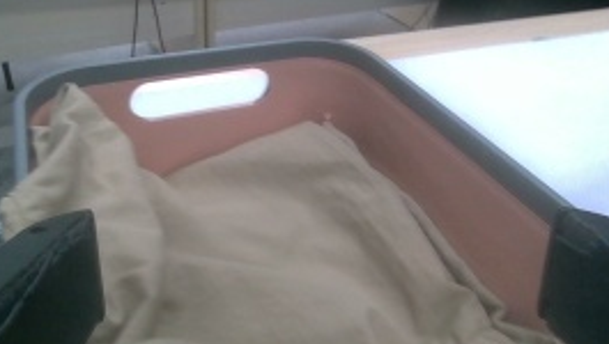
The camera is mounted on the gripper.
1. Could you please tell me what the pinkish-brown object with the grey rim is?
It is a plastic basket or bin with a cut-out handle.
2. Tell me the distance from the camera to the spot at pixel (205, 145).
30.9 centimetres.
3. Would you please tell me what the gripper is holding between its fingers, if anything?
The gripper's fingers are wide apart and don't appear to be holding anything.
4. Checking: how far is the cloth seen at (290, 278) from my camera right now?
23.6 centimetres.
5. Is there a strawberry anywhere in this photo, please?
No, there isn't.
